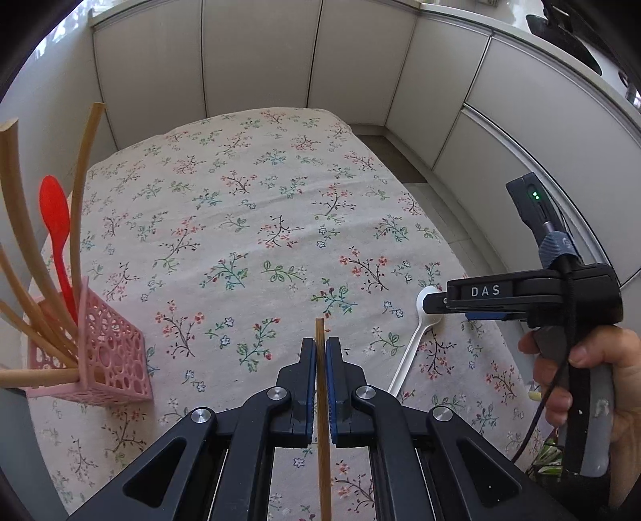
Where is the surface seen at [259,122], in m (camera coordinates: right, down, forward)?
(-0.123, -0.311, 0.401)

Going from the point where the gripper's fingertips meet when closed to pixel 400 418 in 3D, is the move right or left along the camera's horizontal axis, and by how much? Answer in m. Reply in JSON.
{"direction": "right", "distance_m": 0.023}

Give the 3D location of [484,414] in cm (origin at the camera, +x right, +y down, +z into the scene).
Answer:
(17.8, 14.5, 19.7)

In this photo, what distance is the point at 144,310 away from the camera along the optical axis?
0.203 meters

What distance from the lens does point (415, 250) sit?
289 mm

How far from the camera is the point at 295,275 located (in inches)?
9.87

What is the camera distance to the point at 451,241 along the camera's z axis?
0.780 metres

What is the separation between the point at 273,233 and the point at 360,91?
957mm

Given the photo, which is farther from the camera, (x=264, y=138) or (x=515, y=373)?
(x=264, y=138)

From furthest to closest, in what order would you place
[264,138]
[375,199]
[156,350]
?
[264,138]
[375,199]
[156,350]

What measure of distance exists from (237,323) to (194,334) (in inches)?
1.70

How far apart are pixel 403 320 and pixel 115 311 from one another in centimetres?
26.8

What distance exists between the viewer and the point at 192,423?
0.056 meters

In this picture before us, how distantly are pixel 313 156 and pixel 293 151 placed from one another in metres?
0.037

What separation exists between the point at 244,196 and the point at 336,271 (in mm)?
162

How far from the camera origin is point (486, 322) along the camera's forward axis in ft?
0.831

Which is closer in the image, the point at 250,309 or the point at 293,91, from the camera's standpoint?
the point at 250,309

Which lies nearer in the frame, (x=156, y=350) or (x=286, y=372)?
(x=286, y=372)

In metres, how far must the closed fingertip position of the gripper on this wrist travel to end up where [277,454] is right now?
0.118

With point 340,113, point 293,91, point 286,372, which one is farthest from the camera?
point 340,113

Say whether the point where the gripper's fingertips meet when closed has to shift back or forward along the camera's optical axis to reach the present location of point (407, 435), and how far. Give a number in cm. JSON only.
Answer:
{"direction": "back", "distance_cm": 7.6}

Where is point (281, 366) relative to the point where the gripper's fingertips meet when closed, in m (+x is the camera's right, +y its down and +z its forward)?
(-0.035, 0.038, 0.073)

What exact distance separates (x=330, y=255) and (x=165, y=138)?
1.390 ft

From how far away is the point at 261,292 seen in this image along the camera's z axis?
9.28 inches

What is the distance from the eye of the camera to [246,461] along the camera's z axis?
45 mm

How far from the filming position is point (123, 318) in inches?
6.26

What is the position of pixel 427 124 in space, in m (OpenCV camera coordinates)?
(0.419, -0.624, 0.768)
